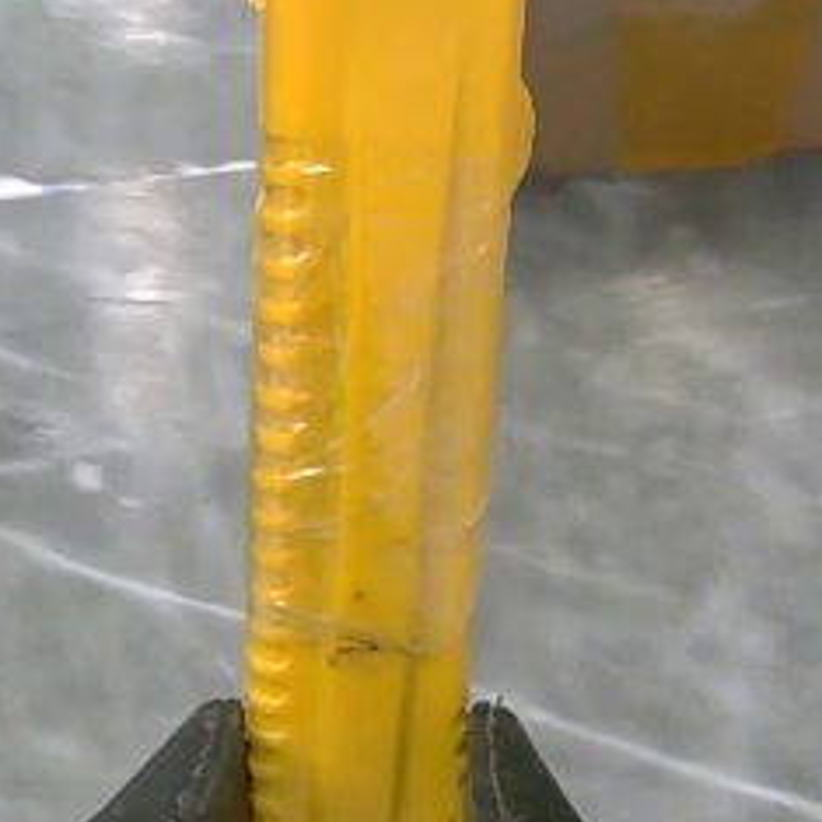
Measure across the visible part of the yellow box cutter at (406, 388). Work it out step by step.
Real size ~ 2.2 cm
Endpoints: (257, 385), (494, 391)
Size in pixels = sqrt((494 - 257)**2 + (391 - 385)**2) = 237 px
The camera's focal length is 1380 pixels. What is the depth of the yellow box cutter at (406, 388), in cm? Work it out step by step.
Distance from the camera = focal length * real size / size in pixels = 1380 * 2.2 / 237 = 12.8 cm
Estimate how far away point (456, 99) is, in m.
0.12
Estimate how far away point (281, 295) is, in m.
0.12
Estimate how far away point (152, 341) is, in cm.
39.4
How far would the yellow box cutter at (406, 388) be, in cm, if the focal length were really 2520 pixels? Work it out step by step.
Distance from the camera = focal length * real size / size in pixels = 2520 * 2.2 / 237 = 23.4 cm
